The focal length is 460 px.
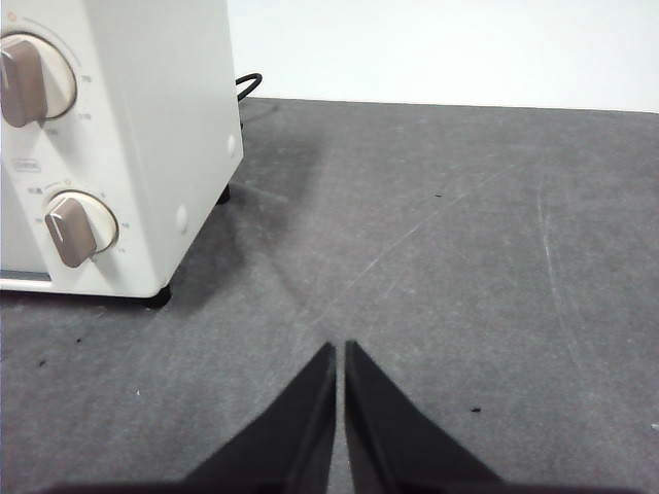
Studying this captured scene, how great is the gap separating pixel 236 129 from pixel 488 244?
0.762 ft

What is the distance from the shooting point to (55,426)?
23.1cm

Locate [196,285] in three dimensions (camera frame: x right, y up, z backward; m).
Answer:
(-0.099, -0.028, -0.323)

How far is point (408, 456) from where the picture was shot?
0.234 feet

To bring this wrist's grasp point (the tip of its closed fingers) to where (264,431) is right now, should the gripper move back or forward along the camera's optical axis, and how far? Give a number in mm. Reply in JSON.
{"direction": "back", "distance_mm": 44}

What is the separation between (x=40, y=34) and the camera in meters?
0.192

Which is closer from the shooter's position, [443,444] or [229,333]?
[443,444]

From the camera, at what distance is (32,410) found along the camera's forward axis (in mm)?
239

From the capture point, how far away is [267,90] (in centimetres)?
68.0

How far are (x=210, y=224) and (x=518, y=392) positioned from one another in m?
0.265

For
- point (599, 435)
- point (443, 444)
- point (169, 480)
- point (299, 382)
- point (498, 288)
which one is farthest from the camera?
point (498, 288)

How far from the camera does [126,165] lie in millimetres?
226

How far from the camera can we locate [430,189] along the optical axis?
45.1cm

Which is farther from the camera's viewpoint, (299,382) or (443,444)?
(299,382)

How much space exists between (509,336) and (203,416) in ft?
0.606

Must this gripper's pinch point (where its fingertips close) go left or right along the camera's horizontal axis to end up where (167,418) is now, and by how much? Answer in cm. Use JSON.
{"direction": "left", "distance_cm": 8.7}

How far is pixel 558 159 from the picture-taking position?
1.697ft

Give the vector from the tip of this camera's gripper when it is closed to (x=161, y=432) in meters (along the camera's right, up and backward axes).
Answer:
(-0.088, -0.062, -0.106)

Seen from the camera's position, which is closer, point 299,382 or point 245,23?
point 299,382

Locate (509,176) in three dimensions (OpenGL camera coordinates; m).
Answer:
(0.176, 0.071, -0.479)

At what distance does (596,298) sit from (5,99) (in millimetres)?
353

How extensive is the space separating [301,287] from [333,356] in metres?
0.214

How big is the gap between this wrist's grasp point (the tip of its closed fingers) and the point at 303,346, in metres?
0.160

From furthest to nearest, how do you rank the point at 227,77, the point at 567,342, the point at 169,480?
the point at 227,77, the point at 567,342, the point at 169,480

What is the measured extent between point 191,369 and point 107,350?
0.054 meters

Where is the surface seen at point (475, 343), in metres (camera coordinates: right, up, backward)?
(0.084, -0.059, -0.283)

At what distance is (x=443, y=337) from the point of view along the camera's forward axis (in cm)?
28.7
